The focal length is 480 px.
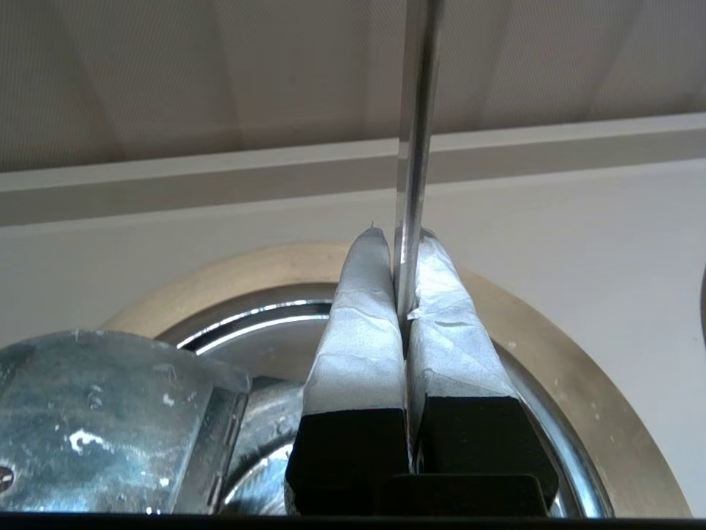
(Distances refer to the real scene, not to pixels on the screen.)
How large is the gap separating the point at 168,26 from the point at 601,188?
286 mm

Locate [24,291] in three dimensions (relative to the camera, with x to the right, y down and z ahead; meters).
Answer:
(-0.188, 0.015, 0.269)

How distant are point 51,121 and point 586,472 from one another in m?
0.357

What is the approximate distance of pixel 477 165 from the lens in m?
0.320

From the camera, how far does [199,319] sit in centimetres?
25.0

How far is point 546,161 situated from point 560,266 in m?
0.083

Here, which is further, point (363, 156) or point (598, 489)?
point (363, 156)

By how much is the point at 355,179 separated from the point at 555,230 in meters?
0.131

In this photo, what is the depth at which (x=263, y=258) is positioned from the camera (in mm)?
274

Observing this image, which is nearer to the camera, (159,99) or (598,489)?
(598,489)

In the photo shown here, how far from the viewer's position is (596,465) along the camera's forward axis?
0.692ft

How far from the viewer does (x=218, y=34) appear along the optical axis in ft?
0.892

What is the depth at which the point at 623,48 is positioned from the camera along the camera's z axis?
0.311 m

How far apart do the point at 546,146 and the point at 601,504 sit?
0.713ft

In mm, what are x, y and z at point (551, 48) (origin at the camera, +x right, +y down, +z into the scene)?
(127, -139, 306)

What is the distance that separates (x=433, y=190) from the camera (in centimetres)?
32.1

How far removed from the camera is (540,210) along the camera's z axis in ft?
1.010

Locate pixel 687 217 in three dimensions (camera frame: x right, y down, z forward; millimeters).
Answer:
(212, -30, 302)

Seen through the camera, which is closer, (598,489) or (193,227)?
(598,489)

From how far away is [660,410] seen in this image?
232 millimetres

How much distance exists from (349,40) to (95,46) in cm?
14.4
